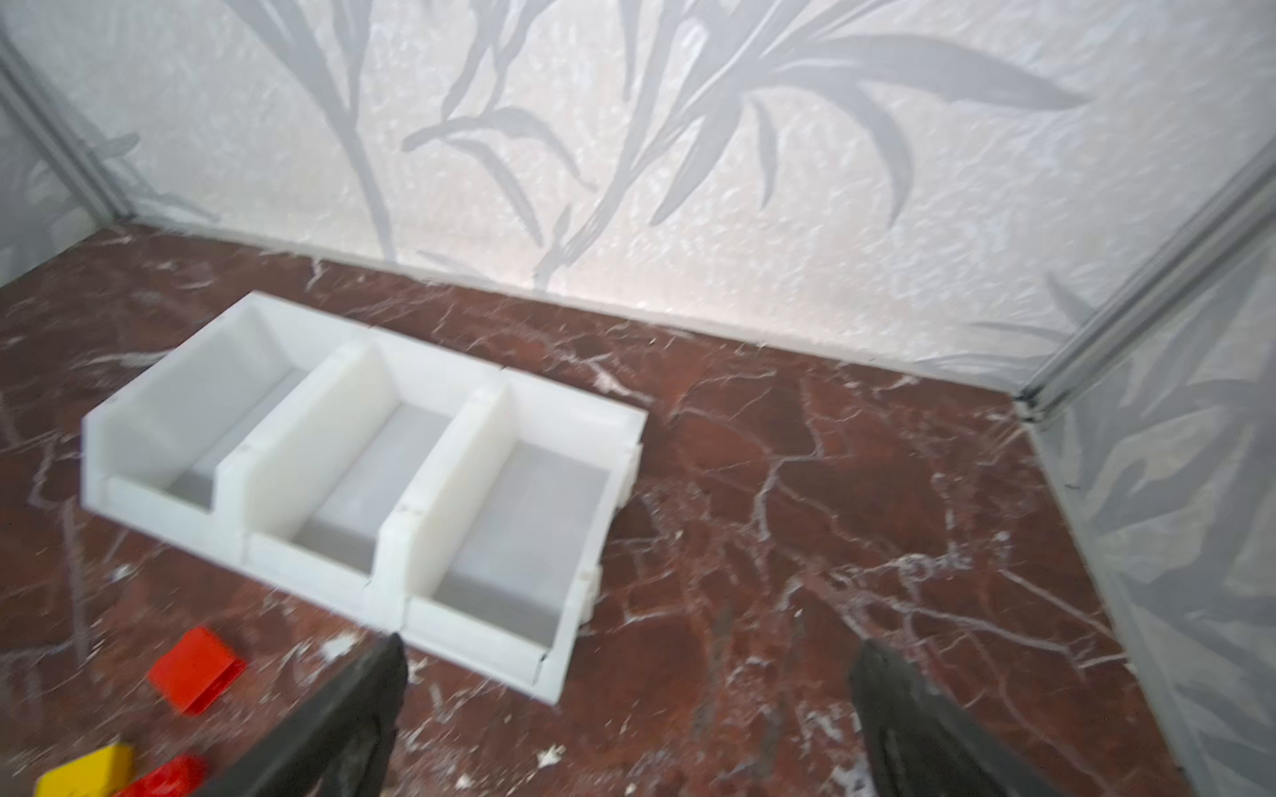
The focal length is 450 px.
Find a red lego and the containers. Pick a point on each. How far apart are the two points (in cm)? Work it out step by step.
Red lego: pixel (197, 665), depth ≈ 27.9 cm
Containers: pixel (323, 429), depth ≈ 34.1 cm
Gap across the image ≈ 14.0 cm
Depth gap = 34.1 - 27.9 = 6.2 cm
Distance = sqrt(gap across the image^2 + depth gap^2) = sqrt(14.0^2 + 6.2^2) = 15.3 cm
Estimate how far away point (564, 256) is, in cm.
54.2
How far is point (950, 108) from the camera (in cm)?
37.5
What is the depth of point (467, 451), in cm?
31.1
